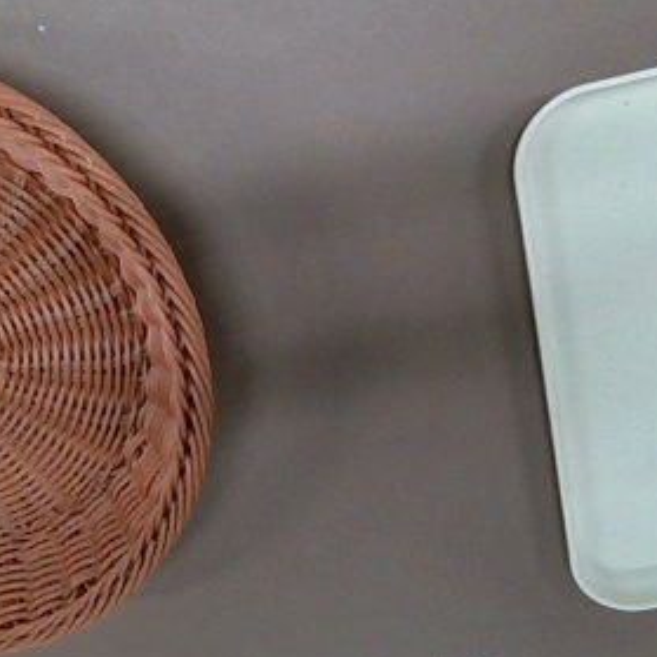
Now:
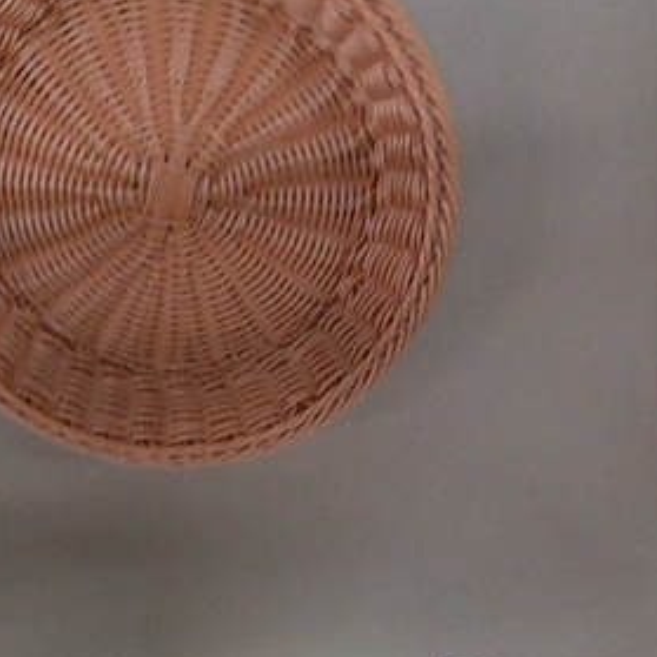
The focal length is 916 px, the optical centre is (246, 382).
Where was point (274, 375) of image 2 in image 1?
[66, 547]
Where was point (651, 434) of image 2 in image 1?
[533, 593]
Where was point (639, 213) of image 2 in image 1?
[473, 345]
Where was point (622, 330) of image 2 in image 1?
[477, 478]
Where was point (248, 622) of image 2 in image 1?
out of view
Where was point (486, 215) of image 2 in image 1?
[289, 358]
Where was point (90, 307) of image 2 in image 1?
out of view
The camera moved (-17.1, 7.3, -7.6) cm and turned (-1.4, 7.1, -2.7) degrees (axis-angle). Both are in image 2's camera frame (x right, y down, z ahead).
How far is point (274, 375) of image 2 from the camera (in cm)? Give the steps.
Same point in image 1: (66, 547)
Lens distortion: small
With the camera's turn undone = (66, 547) rotated by (1.4, -7.1, 2.7) degrees = (-62, 517)
Shift in x = -62 - 274 = -336 px
Pixels from centre = -62 - 246 = -308 px
Depth = (focal length × move right - pixels from centre × move ahead) / shift = (916 × (-17.1) - (-308) × (-7.6)) / (-336) = (-15663.6 - 2340.8) / (-336) = -18004.4 / (-336) = 53.6 cm
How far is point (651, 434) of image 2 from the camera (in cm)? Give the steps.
Same point in image 1: (533, 593)
Lens distortion: small
With the camera's turn undone = (533, 593) rotated by (1.4, -7.1, 2.7) degrees = (402, 574)
Shift in x = 402 - 651 = -249 px
Pixels from centre = 402 - 246 = 156 px
Depth = (focal length × move right - pixels from centre × move ahead) / shift = (916 × (-17.1) - 156 × (-7.6)) / (-249) = (-15663.6 - (-1185.6)) / (-249) = -14478 / (-249) = 58.1 cm
